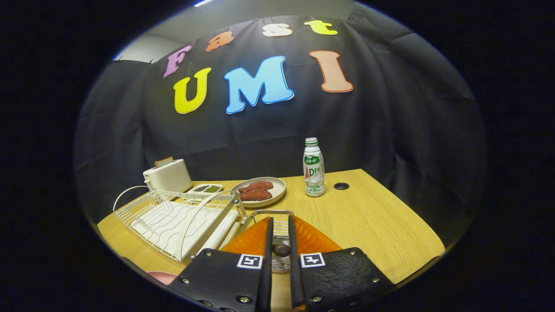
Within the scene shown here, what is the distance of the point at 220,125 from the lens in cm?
63.1

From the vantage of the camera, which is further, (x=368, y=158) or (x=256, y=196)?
(x=368, y=158)

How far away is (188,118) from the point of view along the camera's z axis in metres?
0.637

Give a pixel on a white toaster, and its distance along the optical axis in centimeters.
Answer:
(168, 176), 45.3 centimeters

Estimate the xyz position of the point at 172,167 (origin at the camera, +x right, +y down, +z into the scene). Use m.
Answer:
(-0.475, 0.026, 0.484)

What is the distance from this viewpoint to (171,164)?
1.572 feet

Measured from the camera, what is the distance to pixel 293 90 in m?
0.549

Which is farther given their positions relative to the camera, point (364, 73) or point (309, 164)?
point (364, 73)

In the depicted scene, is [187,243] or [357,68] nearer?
[187,243]

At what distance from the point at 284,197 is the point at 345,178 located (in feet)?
0.885

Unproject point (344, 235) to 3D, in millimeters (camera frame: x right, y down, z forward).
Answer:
(123, 168, 224)

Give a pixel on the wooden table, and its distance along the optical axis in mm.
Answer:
(368, 217), 259 mm

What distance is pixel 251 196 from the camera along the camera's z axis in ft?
1.436

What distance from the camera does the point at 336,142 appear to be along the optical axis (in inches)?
23.21

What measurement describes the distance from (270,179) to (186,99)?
713 mm

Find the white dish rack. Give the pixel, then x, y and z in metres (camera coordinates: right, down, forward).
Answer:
[173,223], at (-0.311, 0.203, 0.281)

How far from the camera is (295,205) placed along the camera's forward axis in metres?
0.387

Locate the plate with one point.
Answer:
[159,276]

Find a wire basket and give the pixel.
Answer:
[270,212]

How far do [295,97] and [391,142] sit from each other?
54.9 cm

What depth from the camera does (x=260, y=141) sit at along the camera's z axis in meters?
0.624

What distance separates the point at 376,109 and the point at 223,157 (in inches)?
31.76

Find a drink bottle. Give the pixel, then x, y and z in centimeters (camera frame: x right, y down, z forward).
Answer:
(313, 168), at (9.0, 2.2, 39.0)
